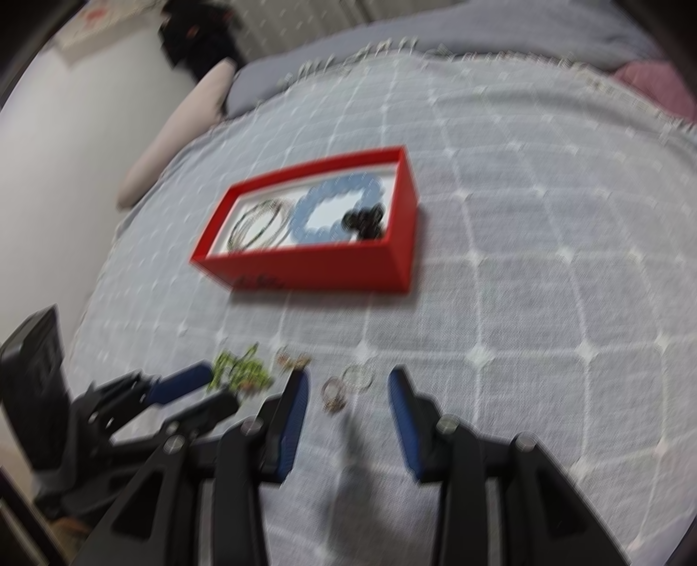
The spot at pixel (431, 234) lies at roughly 19 cm from the camera.
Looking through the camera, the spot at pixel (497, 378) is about 13 cm away.
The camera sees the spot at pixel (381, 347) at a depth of 17 cm.
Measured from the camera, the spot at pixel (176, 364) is 24 cm away.
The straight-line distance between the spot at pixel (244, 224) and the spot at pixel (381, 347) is 16 cm.
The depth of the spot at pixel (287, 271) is 19 cm.
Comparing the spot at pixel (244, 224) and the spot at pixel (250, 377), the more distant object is the spot at pixel (244, 224).
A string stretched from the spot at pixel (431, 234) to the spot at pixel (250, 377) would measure 18 cm.
